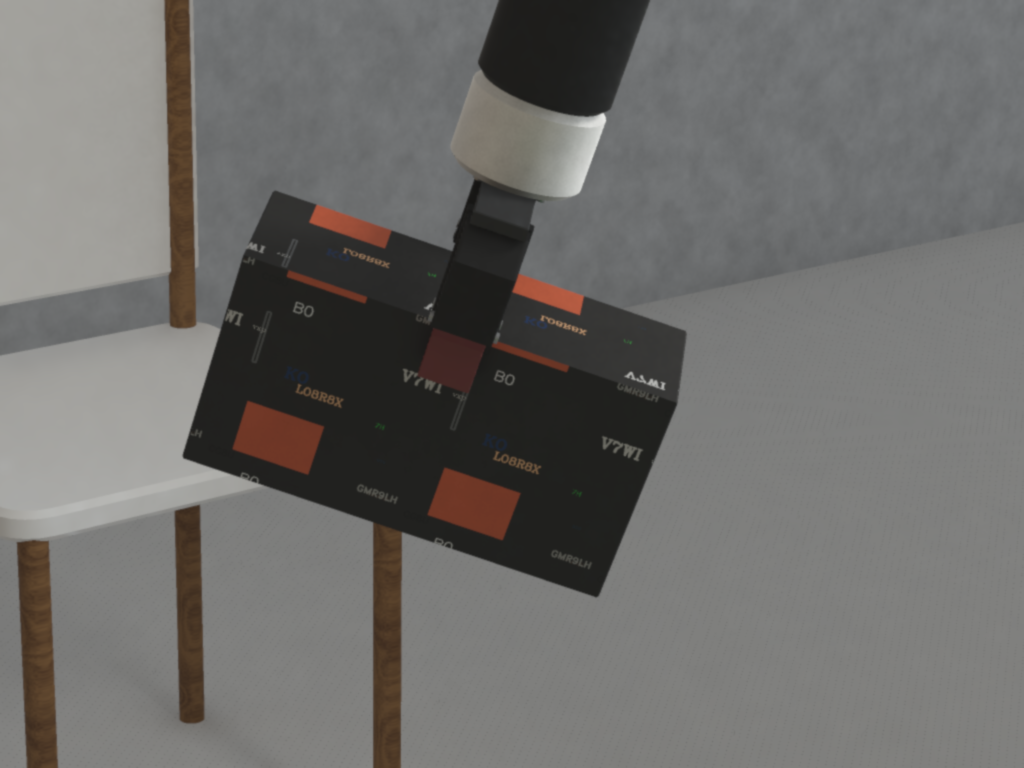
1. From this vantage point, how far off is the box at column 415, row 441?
1.13 meters.
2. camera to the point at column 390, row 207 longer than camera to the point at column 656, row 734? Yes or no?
Yes.
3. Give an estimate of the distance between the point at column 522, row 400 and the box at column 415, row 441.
0.05 meters.
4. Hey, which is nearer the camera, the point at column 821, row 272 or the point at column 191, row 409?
The point at column 191, row 409.
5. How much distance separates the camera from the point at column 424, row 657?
3.22 meters.
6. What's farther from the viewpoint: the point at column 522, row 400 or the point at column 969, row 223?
The point at column 969, row 223.
